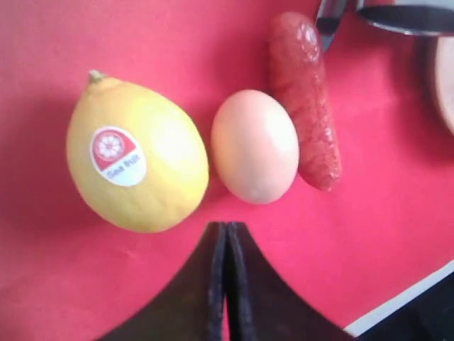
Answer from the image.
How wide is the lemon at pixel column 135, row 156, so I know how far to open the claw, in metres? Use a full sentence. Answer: The span of the lemon at pixel column 135, row 156 from edge to edge is 0.057 metres.
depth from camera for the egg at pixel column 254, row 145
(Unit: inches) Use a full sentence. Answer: The distance between the lens and the egg at pixel column 254, row 145 is 6.0 inches.
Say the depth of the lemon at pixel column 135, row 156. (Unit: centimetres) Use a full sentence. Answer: The distance between the lens and the lemon at pixel column 135, row 156 is 12.4 centimetres.
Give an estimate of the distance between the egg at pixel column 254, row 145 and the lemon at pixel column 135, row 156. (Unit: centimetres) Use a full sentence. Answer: The distance from the egg at pixel column 254, row 145 to the lemon at pixel column 135, row 156 is 5.4 centimetres.
